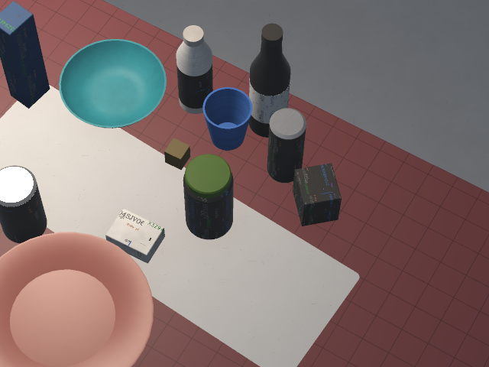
From the camera, how far is the bottle at (268, 80)? A rough figure will do. About 6 ft
What's the depth of the can at (286, 144) in this frame? A rough figure will do. About 6 ft
Depth reading at the spot at pixel (413, 34)? A rough figure will do. About 9 ft
Who is nearer to the camera, the spot at pixel (150, 4) or the spot at pixel (463, 219)? The spot at pixel (463, 219)
Range to the block at (177, 154)? A rough figure will do. About 6 ft
Estimate the distance that separates the can at (286, 144) and the spot at pixel (160, 332). A rough figure will do. About 1 ft
The box at (316, 194) — depth? A rough figure will do. About 6 ft
